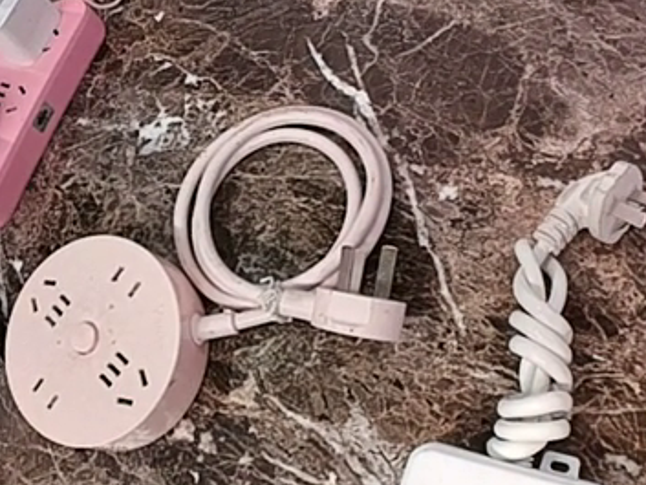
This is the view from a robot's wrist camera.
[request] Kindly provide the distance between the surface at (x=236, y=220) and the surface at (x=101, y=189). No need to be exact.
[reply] 87 mm
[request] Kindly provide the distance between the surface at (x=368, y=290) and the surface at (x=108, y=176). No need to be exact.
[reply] 160 mm
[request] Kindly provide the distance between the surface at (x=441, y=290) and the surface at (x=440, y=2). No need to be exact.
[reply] 151 mm
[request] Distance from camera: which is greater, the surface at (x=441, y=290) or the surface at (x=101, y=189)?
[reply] The surface at (x=101, y=189)
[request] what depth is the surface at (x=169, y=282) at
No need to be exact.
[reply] 265 mm
